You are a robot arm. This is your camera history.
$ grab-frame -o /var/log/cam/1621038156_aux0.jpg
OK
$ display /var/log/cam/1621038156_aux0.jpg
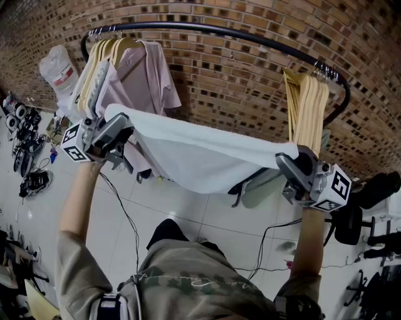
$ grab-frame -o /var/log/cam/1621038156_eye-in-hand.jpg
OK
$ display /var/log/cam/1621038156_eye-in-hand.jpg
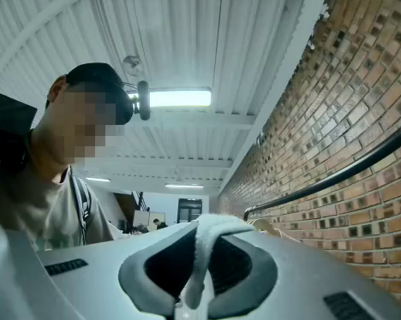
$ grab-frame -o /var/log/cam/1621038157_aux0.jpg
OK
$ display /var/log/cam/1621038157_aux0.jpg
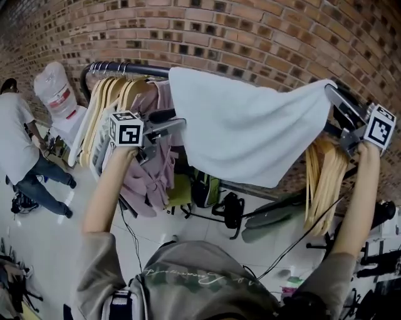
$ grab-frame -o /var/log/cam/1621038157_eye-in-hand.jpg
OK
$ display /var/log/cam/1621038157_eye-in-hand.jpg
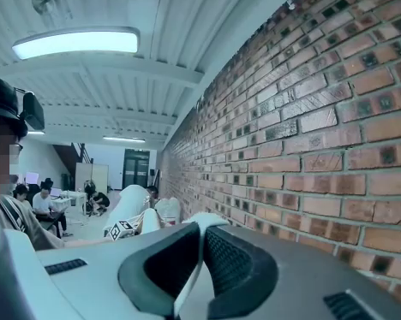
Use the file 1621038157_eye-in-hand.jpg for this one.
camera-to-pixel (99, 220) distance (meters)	3.14
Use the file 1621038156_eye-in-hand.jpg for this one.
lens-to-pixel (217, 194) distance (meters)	4.53
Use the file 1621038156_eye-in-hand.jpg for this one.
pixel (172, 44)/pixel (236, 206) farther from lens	pixel (236, 206)
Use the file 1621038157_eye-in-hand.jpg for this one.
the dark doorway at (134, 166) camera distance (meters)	5.56
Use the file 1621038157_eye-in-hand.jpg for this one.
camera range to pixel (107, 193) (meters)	5.47
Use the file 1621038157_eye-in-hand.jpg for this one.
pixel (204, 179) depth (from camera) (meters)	1.01
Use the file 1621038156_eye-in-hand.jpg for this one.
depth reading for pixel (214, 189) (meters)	4.55
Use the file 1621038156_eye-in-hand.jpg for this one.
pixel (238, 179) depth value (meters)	2.34
